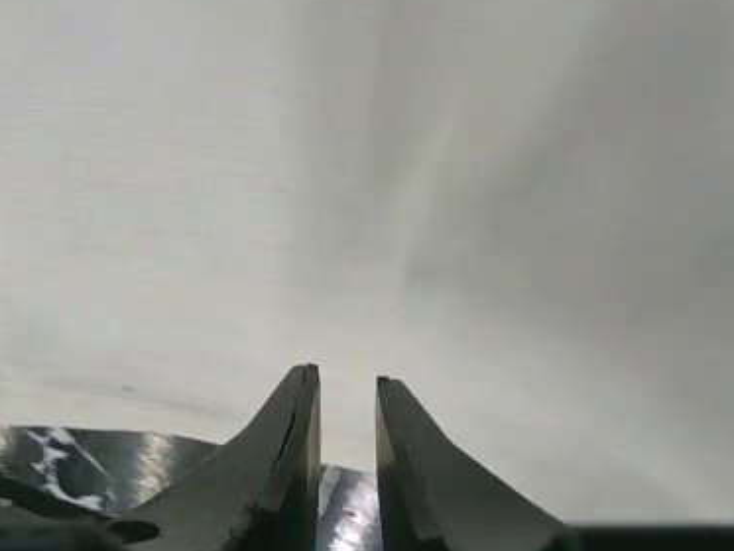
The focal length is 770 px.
> What lateral correction lines the TCP up with the cloth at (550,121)?
Right by 0.041 m
> How far is the cloth from where the picture was taken?
Around 0.151 m
